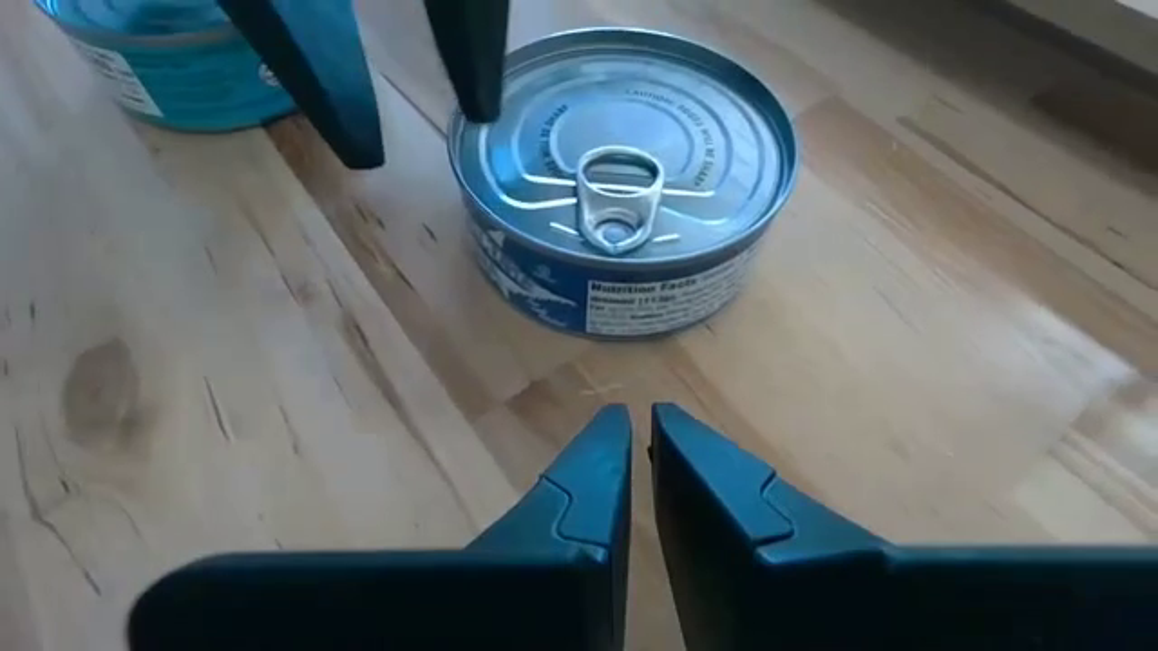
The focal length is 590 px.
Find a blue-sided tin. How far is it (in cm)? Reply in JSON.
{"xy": [628, 170], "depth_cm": 13.7}
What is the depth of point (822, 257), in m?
0.170
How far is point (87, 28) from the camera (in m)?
0.156
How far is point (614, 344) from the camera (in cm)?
15.1
